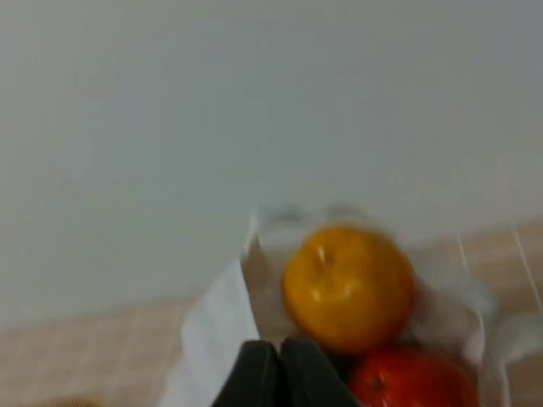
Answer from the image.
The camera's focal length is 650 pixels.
Depth of the spot at [185, 102] from the viewer?
A) 29.4 centimeters
B) 52.9 centimeters
C) 94.9 centimeters
D) 16.4 centimeters
=> B
Depth of the spot at [140, 250] from the viewer?
A) 63.4 centimeters
B) 171.4 centimeters
C) 104.3 centimeters
=> A
Depth of the spot at [298, 403] from the viewer?
A) 9.1 centimeters
B) 16.5 centimeters
=> A
Depth of the spot at [539, 130] from the viewer?
A) 54.0 centimeters
B) 96.6 centimeters
=> A
Depth of the spot at [98, 387] from the viewer?
A) 92.7 centimeters
B) 42.1 centimeters
C) 62.4 centimeters
=> C
Depth of the spot at [176, 36] from the viewer?
A) 25.2 centimeters
B) 49.3 centimeters
=> B
